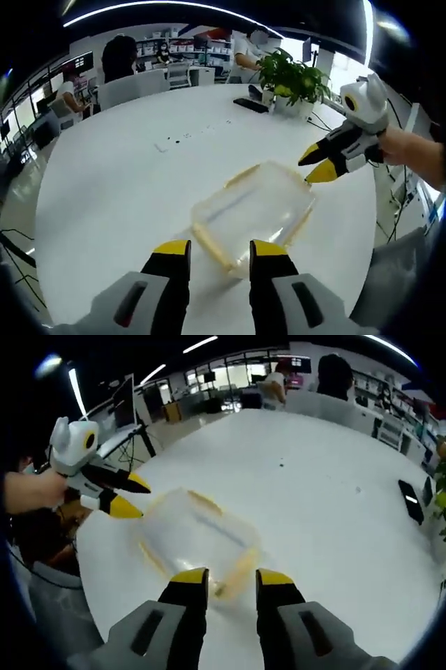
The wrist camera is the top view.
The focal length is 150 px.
closest to lens, the potted plant @ x=293, y=76 or the white round table @ x=118, y=188	white round table
which nearer point x=175, y=93 or point x=263, y=74	point x=263, y=74
depth at point x=194, y=292 (cm)	14
straight-line distance the white round table @ x=118, y=188 to the potted plant @ x=293, y=76 (cm)	72
more distant of point x=257, y=119 / point x=256, y=75	point x=256, y=75
point x=194, y=292 distance from point x=263, y=74 (cm)	82
